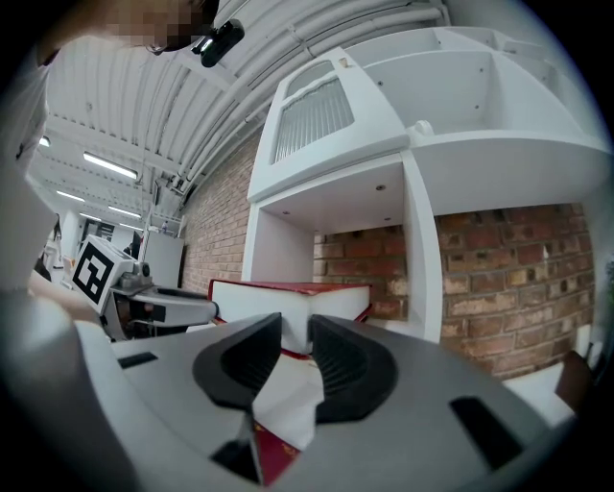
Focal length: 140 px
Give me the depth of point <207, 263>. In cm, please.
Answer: 114.0 centimeters.
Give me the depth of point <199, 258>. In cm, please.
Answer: 132.4 centimeters.
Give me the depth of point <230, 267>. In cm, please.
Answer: 88.2 centimeters.
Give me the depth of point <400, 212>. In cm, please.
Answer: 25.3 centimeters.
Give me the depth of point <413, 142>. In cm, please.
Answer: 12.4 centimeters.
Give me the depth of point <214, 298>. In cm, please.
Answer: 16.7 centimeters.
